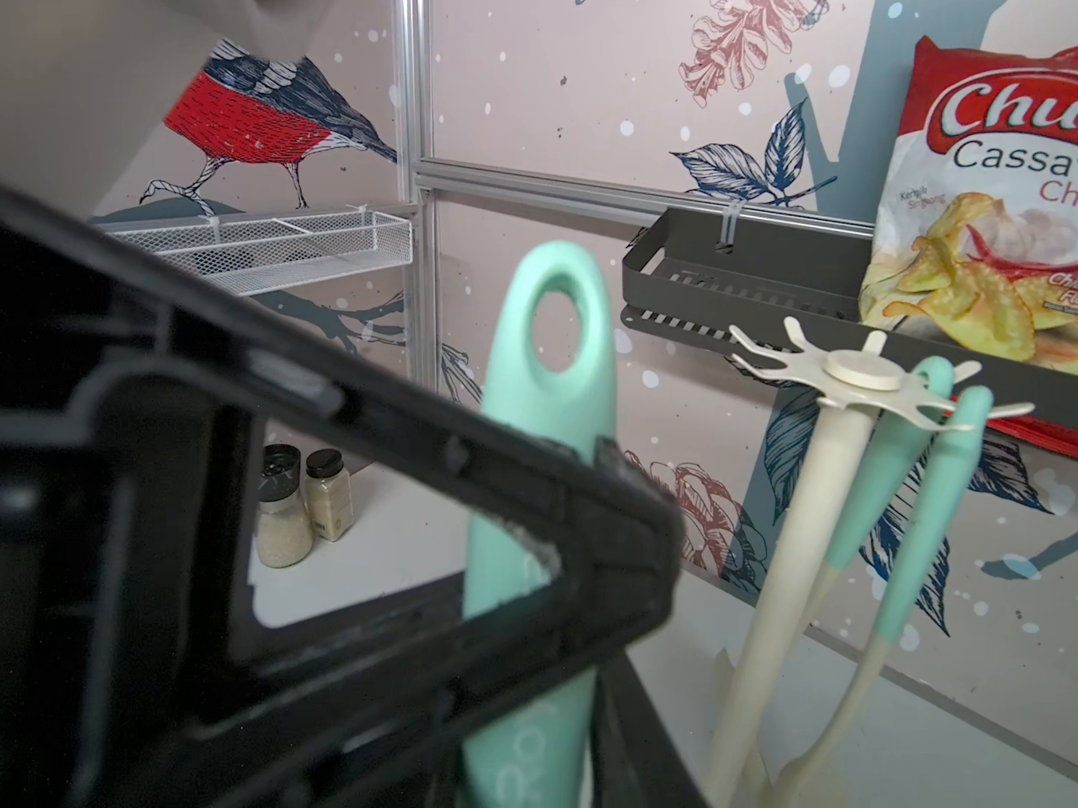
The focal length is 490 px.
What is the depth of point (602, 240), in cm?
63.2
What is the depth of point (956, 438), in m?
0.173
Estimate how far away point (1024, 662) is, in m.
0.496
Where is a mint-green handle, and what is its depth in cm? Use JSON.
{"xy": [955, 451], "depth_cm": 17.4}
